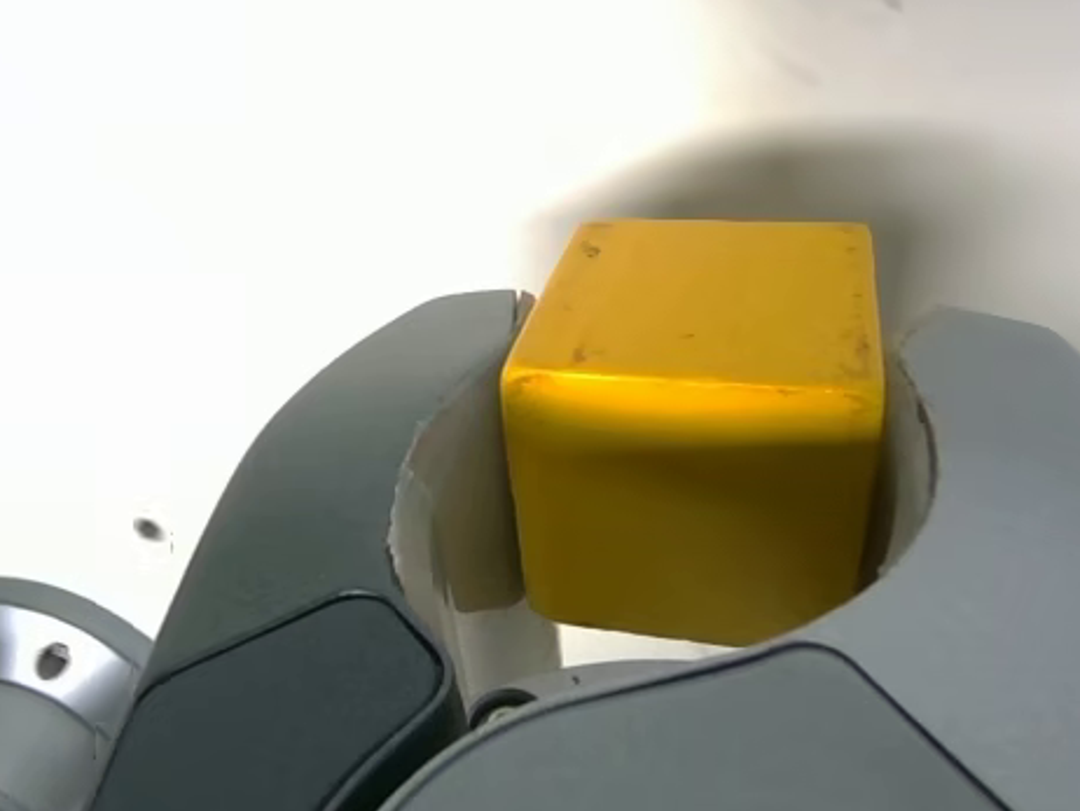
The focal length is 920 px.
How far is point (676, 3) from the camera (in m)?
0.17
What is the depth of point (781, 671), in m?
0.06
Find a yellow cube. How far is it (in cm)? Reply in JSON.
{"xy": [693, 372], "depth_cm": 9.3}
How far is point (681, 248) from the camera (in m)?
0.12
